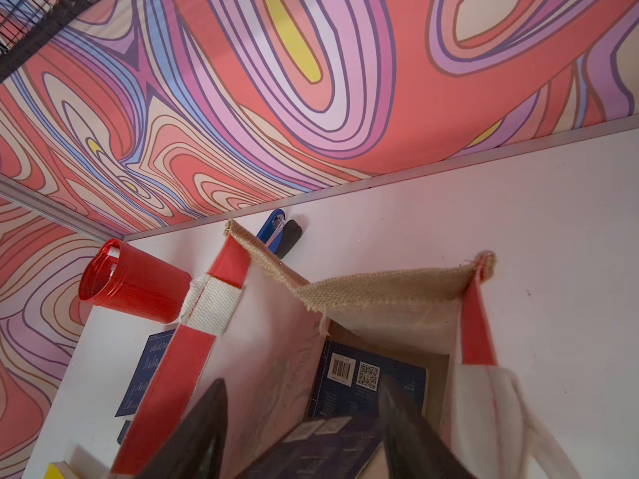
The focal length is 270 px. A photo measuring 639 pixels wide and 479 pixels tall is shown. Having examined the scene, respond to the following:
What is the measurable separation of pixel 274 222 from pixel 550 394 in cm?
42.0

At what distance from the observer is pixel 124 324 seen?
59.1 cm

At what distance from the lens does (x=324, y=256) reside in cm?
45.1

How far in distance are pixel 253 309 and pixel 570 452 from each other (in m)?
0.309

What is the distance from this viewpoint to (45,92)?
0.410 m

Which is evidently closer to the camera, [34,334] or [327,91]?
[327,91]

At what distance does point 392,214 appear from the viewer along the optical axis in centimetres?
43.0

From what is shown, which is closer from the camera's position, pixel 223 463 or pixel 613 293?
pixel 223 463

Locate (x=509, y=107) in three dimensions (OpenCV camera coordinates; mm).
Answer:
(256, -166, 378)

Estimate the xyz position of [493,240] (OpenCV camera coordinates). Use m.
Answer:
(0.221, 0.001, 0.356)

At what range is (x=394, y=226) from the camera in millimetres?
420

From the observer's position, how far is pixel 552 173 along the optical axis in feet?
1.188

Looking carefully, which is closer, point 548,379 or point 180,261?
point 548,379

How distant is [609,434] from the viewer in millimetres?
250

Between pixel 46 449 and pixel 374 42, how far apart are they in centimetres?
90.9

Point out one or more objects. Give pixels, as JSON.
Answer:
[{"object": "flat book", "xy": [369, 386]}]

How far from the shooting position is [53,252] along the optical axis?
65.8 cm

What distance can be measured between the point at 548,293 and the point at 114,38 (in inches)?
23.77
